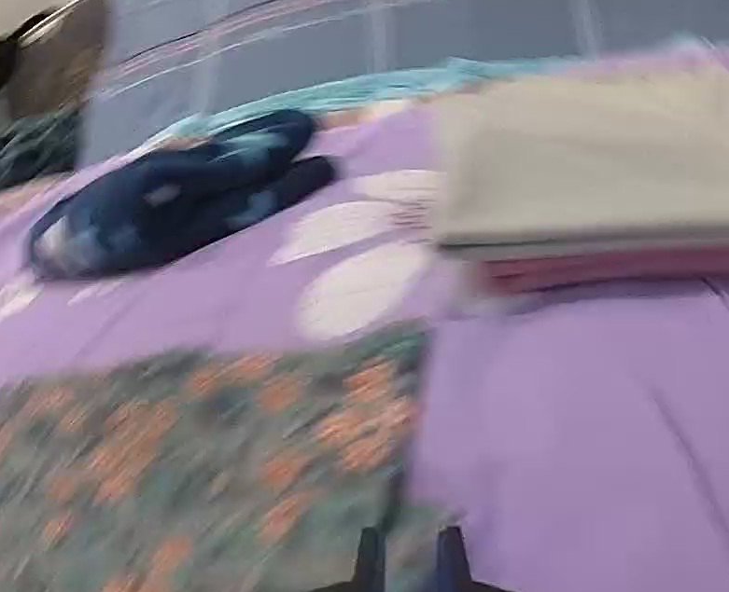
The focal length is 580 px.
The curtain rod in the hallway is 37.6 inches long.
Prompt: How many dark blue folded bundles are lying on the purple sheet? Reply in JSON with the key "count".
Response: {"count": 1}

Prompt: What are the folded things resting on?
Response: A purple sheet with white flowers

Prompt: Which one is closer to the lens, point (118, 15) or point (681, 416), in this image?
Response: Point (681, 416), I think.

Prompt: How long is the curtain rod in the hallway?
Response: The curtain rod in the hallway is 37.6 inches long.

Prompt: Where along the depth axis is the dark blue garment at (179, 198), counting from the camera? No need to be exact.
Response: It's 41 centimetres away.

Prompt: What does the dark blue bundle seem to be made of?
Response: It seems to be made of soft fabric.

